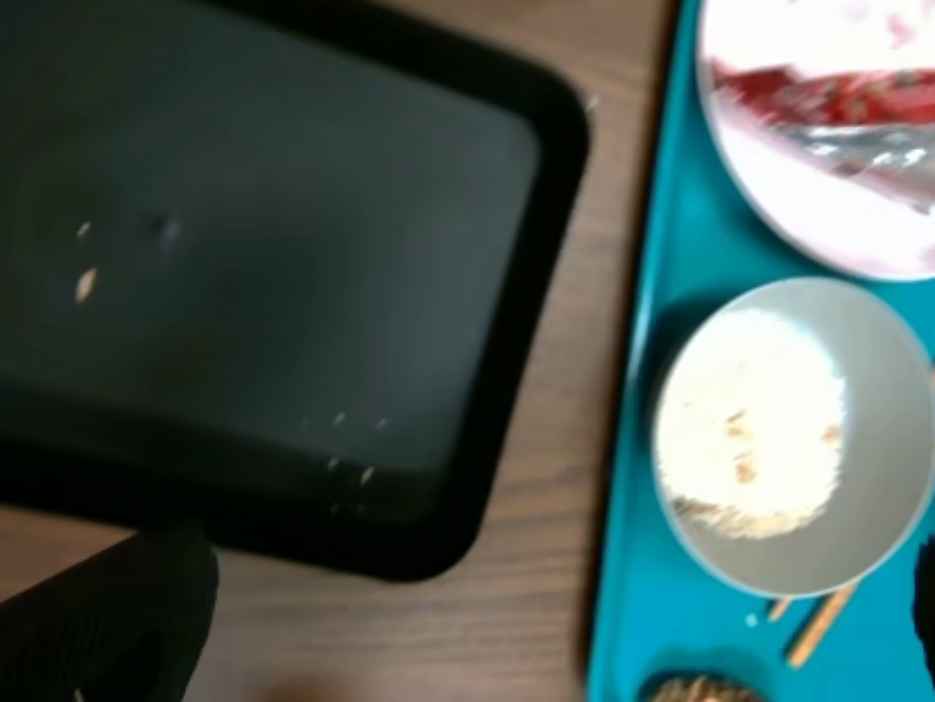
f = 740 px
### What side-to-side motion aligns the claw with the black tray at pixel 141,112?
15.0 centimetres to the left

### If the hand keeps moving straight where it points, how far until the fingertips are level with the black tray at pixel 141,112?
18.8 centimetres

